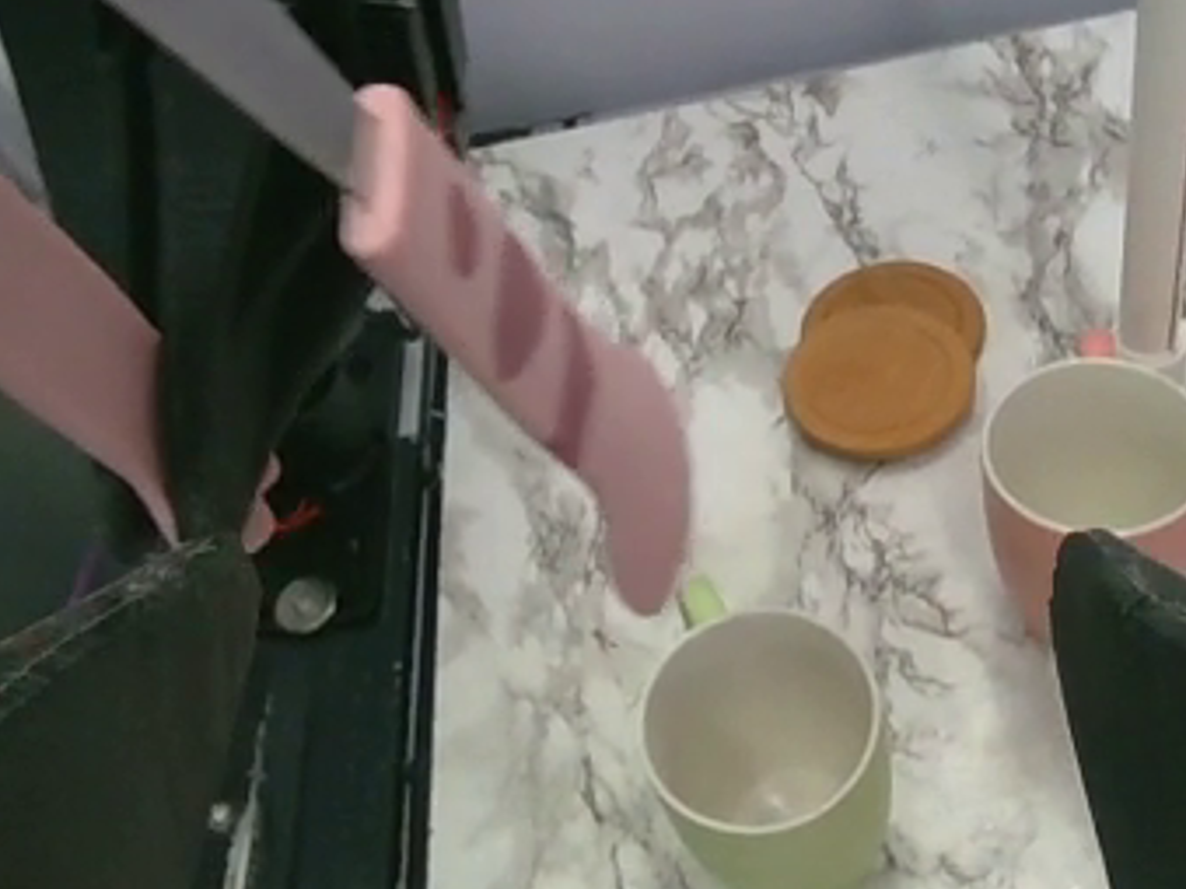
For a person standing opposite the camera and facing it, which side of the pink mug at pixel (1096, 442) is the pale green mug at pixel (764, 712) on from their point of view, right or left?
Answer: right
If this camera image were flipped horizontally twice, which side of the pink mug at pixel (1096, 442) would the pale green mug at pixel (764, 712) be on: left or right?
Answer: left
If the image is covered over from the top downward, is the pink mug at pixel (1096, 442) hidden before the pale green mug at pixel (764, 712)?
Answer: yes
